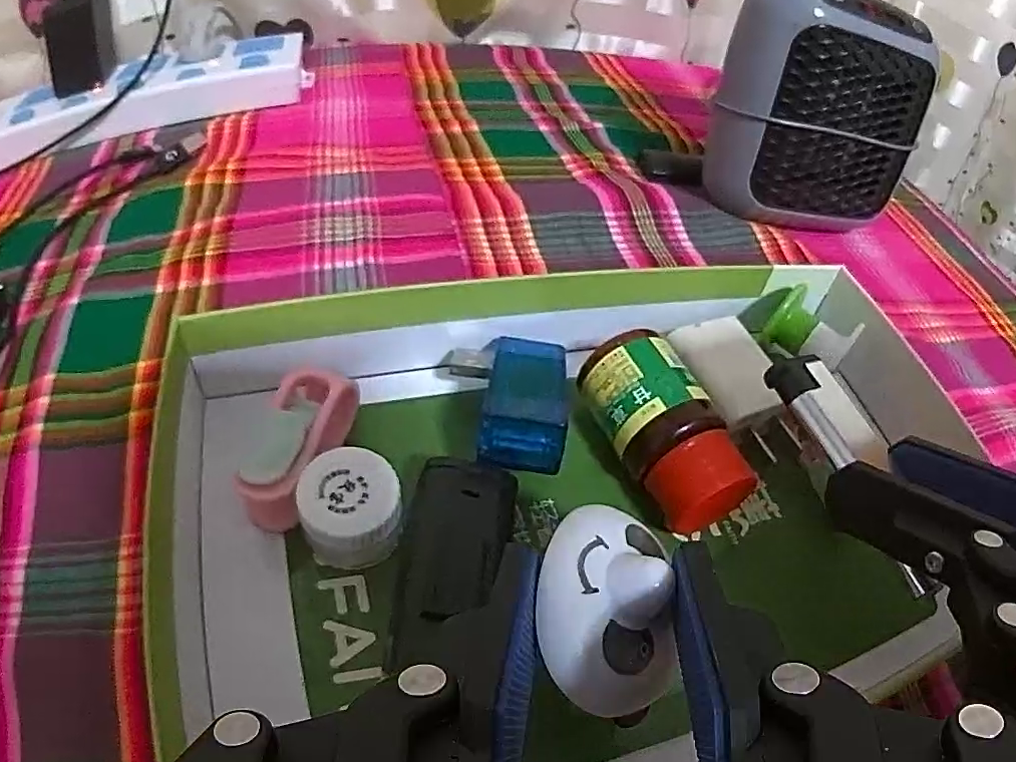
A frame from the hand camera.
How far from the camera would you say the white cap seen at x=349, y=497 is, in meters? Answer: 0.139 meters.
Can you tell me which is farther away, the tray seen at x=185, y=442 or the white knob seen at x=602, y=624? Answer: The tray.
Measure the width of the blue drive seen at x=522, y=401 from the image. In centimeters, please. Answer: 2.3 centimeters.
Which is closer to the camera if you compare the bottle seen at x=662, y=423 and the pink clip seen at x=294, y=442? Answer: The pink clip.
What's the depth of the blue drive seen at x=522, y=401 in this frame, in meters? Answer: 0.159 meters.
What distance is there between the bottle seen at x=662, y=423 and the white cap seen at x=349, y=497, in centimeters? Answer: 8.3 centimeters.
